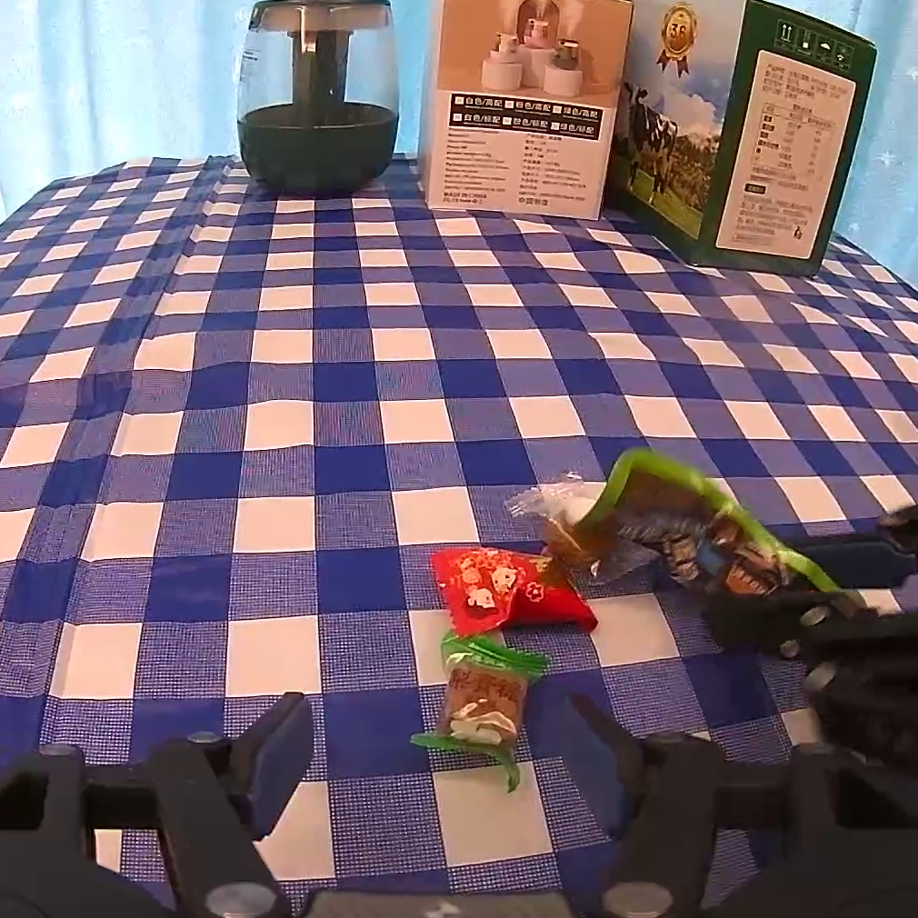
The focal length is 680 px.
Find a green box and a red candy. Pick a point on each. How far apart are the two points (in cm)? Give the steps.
Green box: pixel (743, 99), depth: about 33.3 cm
Red candy: pixel (491, 587), depth: about 20.0 cm
Offset across the image: about 34.4 cm
Depth offset = 33.3 - 20.0 = 13.3 cm
Total distance = sqrt(offset across the image^2 + depth offset^2) = sqrt(34.4^2 + 13.3^2) = 36.9 cm
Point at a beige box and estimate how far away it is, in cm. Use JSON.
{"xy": [526, 58], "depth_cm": 37.4}
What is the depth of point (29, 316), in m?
0.32
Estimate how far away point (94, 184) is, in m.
0.49
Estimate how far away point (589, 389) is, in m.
0.30
